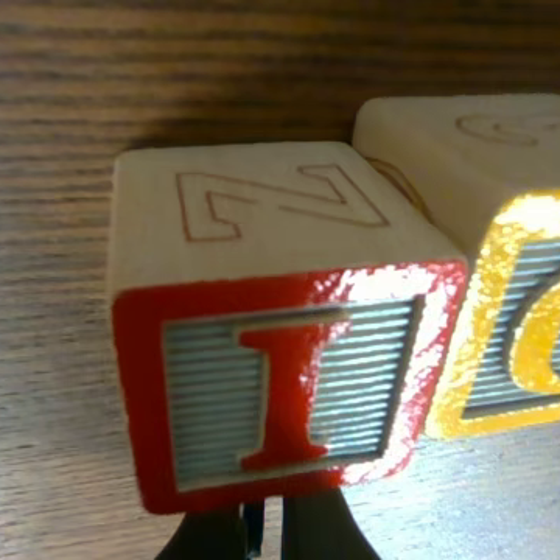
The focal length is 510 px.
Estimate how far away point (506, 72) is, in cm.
6.5
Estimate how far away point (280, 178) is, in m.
0.053
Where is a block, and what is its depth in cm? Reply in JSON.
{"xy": [287, 277], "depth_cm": 3.7}
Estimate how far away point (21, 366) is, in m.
0.075
